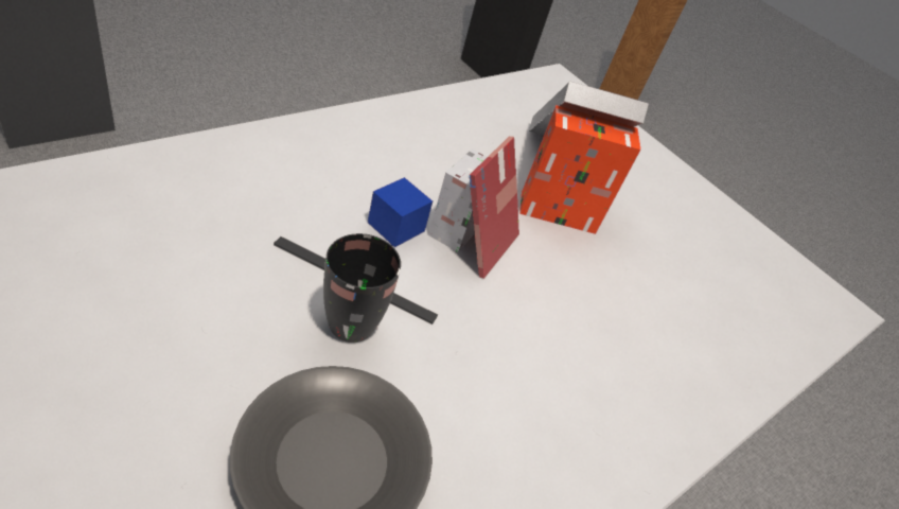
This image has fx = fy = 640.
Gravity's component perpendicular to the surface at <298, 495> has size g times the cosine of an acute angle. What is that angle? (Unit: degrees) 1
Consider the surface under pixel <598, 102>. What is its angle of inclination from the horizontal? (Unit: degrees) 48
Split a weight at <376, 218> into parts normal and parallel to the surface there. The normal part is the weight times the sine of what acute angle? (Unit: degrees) 0
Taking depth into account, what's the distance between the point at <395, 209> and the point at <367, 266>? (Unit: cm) 9.5
